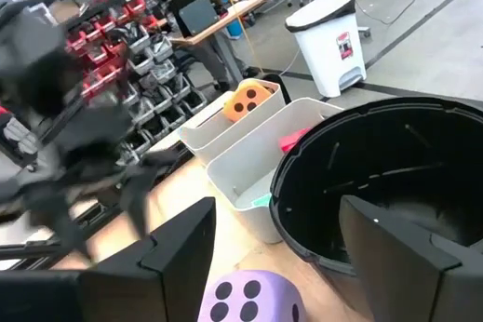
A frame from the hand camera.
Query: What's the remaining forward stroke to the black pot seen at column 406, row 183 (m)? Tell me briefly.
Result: 0.192m from the fingertips.
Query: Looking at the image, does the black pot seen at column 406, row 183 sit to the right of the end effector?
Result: Yep.
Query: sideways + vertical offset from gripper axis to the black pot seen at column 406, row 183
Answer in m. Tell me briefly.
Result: You'd move 0.157m to the right and 0.083m down.
